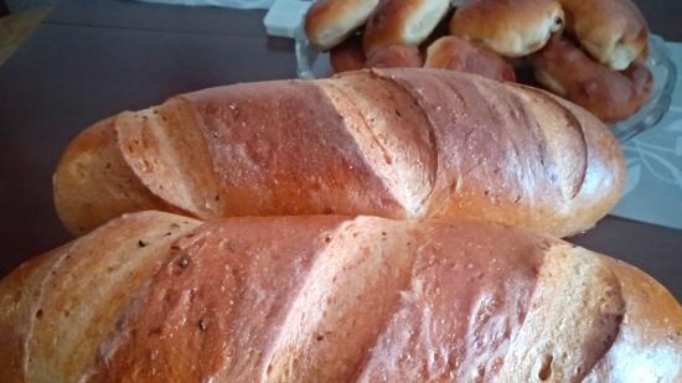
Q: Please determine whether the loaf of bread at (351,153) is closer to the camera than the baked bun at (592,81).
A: yes
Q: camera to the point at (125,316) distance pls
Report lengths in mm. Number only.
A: 607
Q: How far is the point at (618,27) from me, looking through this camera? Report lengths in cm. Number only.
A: 82.1
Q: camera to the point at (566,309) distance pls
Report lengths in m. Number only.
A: 0.612
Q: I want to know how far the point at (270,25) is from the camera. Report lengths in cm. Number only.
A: 98.7
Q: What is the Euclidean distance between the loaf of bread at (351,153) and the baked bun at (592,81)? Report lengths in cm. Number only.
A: 21.7
